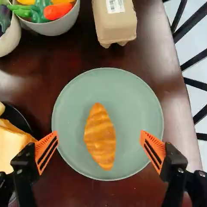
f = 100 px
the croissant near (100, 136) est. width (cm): 6.4
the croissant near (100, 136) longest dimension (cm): 13.1
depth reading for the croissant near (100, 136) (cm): 20.3
